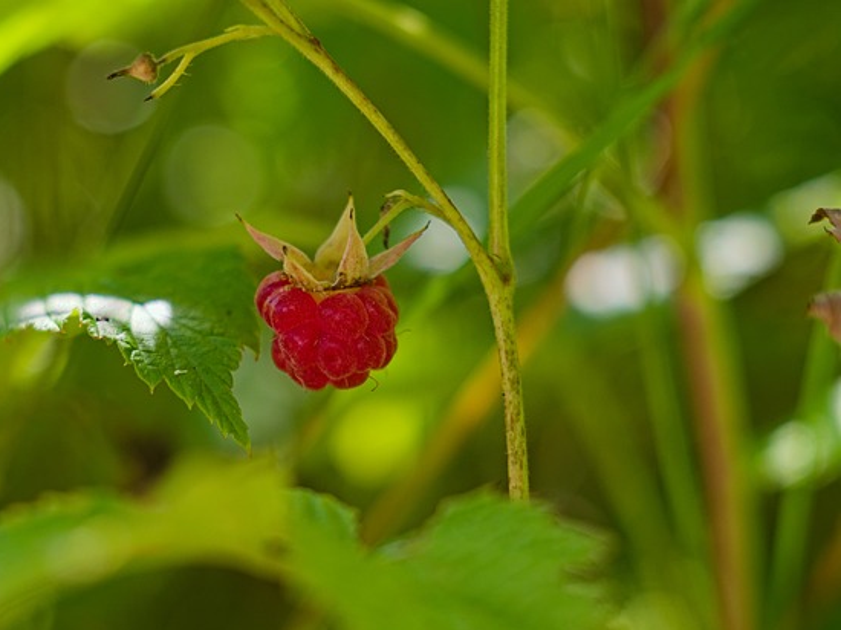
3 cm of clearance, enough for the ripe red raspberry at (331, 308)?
Yes
